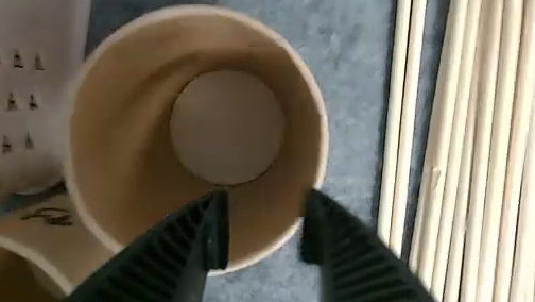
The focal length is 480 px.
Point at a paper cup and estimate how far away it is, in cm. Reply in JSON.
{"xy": [195, 99], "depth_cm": 21.8}
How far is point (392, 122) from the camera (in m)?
0.213
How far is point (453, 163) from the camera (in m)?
0.209
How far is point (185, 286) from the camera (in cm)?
9.6
